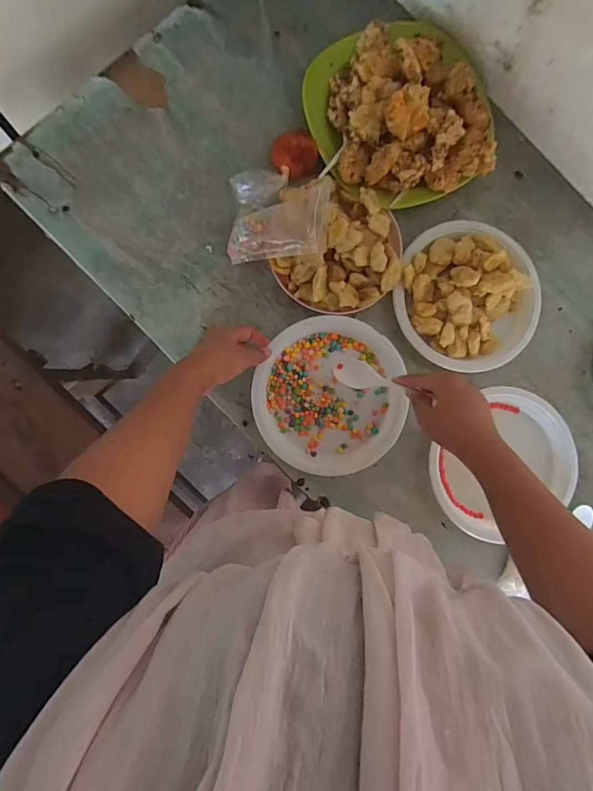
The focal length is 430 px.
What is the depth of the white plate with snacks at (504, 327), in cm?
59.2
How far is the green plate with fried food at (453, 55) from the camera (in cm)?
57.6
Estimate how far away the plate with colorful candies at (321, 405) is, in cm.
57.9
